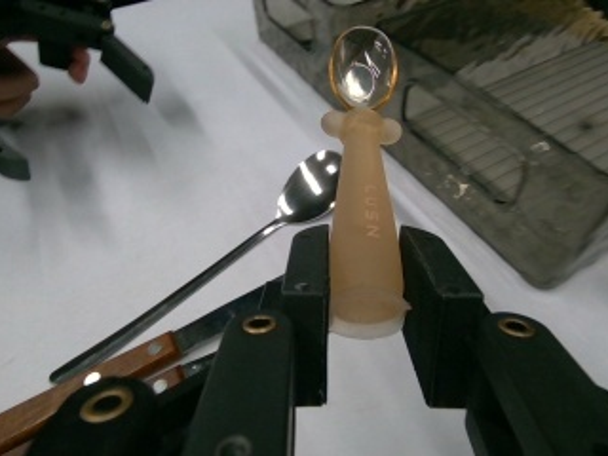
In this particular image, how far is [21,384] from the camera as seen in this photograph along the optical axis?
191mm

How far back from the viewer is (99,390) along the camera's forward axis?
0.186 ft

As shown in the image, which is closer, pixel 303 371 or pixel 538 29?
pixel 303 371

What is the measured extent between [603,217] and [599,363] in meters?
0.067

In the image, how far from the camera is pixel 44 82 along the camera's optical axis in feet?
1.206

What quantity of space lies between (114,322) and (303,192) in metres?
0.118

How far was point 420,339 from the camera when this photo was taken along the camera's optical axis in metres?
0.075

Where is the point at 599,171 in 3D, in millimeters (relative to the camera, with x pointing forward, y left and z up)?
(143, -107, 20)

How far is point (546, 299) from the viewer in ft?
0.638

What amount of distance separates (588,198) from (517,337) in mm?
123

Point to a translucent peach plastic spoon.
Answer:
(363, 190)

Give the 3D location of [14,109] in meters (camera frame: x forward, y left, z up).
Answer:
(0.300, 0.205, 0.084)

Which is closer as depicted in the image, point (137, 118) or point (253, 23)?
point (137, 118)

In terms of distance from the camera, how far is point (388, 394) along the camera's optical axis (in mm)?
173

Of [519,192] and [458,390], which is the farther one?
[519,192]

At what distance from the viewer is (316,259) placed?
0.267 feet

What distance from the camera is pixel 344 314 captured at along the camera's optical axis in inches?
3.23

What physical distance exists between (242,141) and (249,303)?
0.133 m
